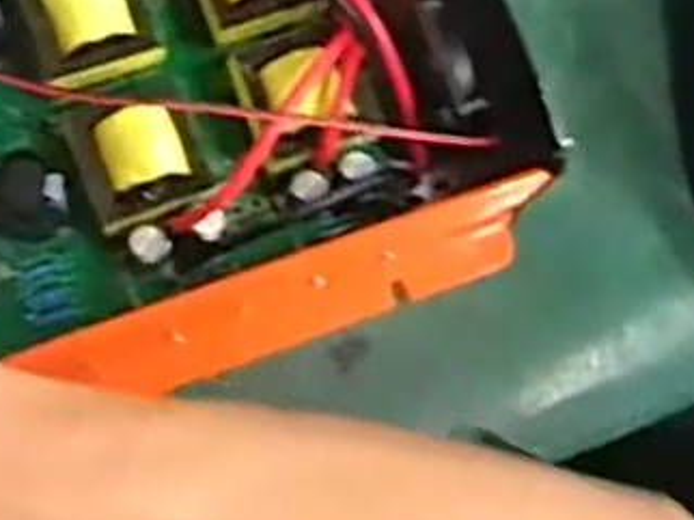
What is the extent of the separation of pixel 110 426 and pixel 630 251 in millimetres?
252

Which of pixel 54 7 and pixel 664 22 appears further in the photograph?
pixel 664 22

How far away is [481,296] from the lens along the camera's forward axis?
49.1 centimetres

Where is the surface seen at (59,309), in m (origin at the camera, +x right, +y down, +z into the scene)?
(-0.105, 0.018, 0.445)

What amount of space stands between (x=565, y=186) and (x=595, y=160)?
1.6 cm

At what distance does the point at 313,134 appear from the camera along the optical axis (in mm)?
449

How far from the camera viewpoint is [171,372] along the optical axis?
44.6cm

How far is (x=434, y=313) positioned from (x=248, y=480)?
16.5 centimetres

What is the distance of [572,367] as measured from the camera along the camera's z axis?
49.8 cm

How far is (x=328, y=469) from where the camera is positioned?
347mm

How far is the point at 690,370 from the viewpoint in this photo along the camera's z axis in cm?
49.2

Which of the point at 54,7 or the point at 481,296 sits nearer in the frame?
the point at 54,7

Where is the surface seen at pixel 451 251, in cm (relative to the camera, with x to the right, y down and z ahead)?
(4.0, -0.4, 47.8)

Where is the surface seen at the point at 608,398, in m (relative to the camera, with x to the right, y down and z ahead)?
(0.101, 0.053, 0.492)

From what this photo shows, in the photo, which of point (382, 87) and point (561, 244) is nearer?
point (382, 87)

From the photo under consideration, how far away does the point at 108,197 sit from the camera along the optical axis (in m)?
0.436

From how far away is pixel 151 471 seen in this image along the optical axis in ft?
1.065

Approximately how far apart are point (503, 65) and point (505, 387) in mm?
136

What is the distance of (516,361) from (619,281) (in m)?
0.052

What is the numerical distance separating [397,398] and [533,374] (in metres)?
0.056

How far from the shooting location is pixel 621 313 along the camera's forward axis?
1.639 feet
